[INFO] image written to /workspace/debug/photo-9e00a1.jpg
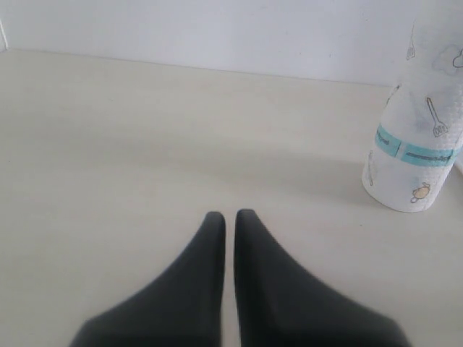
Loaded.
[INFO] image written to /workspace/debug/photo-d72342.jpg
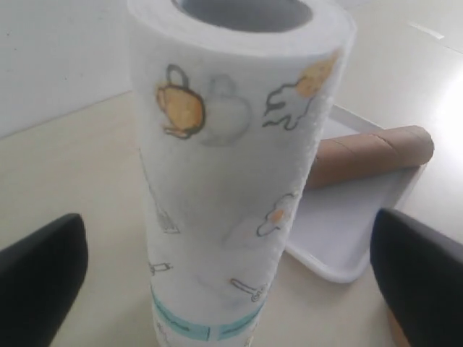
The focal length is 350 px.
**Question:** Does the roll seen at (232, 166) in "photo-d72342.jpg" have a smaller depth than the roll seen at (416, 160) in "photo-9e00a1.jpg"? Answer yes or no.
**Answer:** yes

